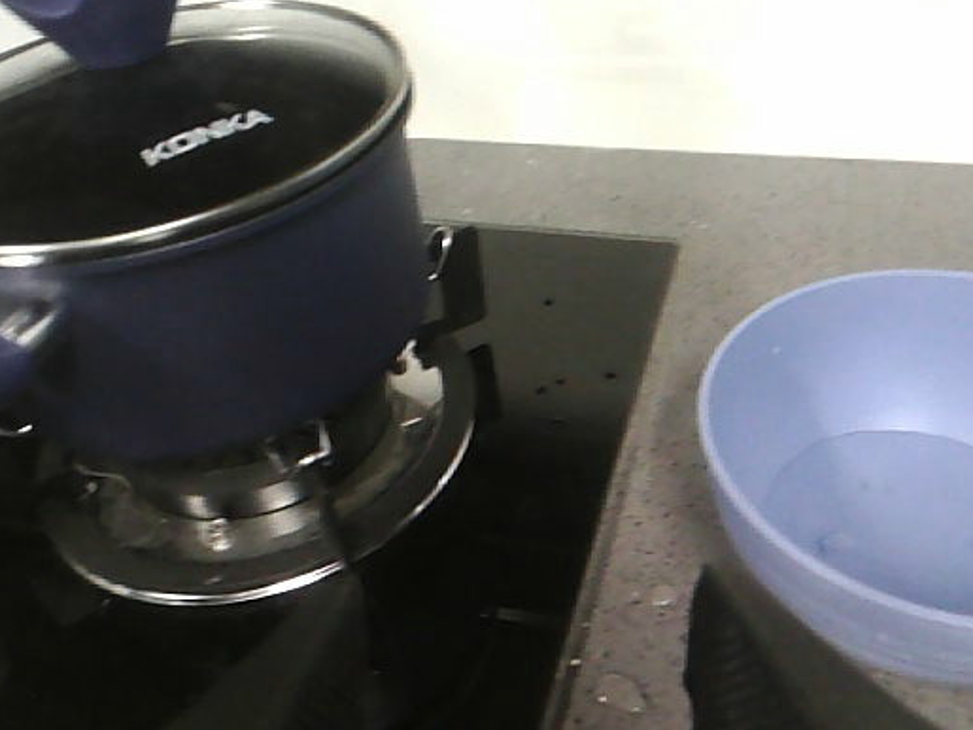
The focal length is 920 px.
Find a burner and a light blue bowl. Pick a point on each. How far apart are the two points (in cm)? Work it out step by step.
Burner: at (254, 524), depth ≈ 34.7 cm
Light blue bowl: at (917, 430), depth ≈ 35.2 cm
Difference in the image plane ≈ 25.2 cm
Depth difference = 35.2 - 34.7 = 0.5 cm
Total distance = sqrt(difference in the image plane^2 + depth difference^2) = sqrt(25.2^2 + 0.5^2) = 25.2 cm
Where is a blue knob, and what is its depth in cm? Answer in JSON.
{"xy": [102, 4], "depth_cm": 26.0}
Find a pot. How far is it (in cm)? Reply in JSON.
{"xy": [174, 237], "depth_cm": 24.4}
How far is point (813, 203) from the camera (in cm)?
50.0
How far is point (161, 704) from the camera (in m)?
0.304
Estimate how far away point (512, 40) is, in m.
0.540
